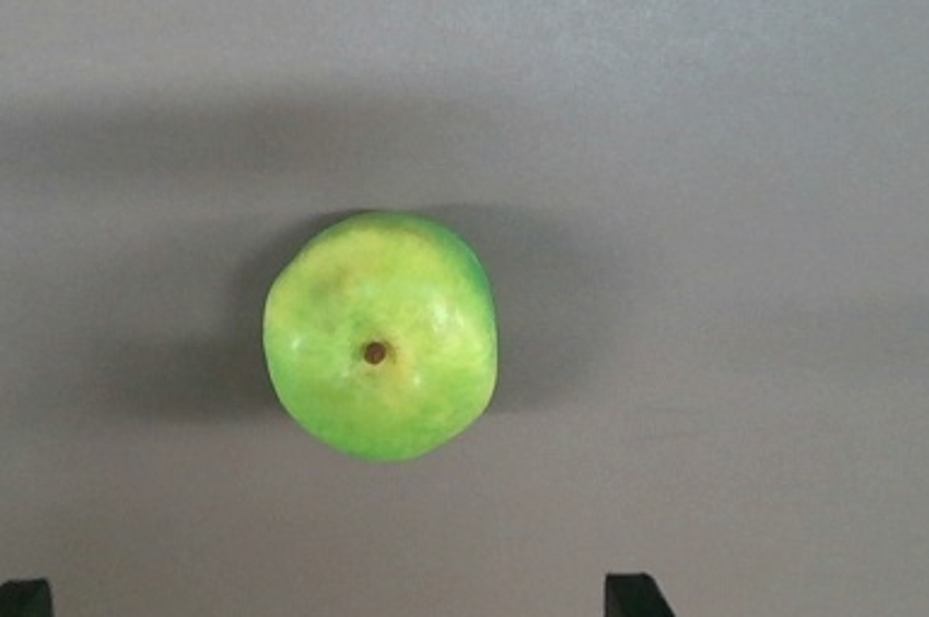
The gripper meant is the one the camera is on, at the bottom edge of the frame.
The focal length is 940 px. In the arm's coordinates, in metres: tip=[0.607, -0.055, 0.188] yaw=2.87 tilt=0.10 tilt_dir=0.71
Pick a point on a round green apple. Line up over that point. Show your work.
Round green apple: at (377, 316)
Going straight down, the gripper lands at: (373, 367)
Gap right in the image ≈ 0.002 m
Gap up in the image ≈ 0.016 m
Image right, in the arm's axes = (cos(yaw), sin(yaw)) = (cos(2.87), sin(2.87)) = (-0.963, 0.268)
Image up, in the arm's axes = (-sin(yaw), cos(yaw)) = (-0.268, -0.963)
Move = gap right × image right + gap up × image up = 0.002 × (-0.963, 0.268) + 0.016 × (-0.268, -0.963) = (-0.006, -0.015) m
Target = tip + move = (0.607, -0.055) + (-0.006, -0.015) = (0.601, -0.070) m
Distance to move = √((-0.006)² + (-0.015)²) = 0.016 m
Lined up to begin with (within 0.02 m)? 0.016 < 0.02, so yes
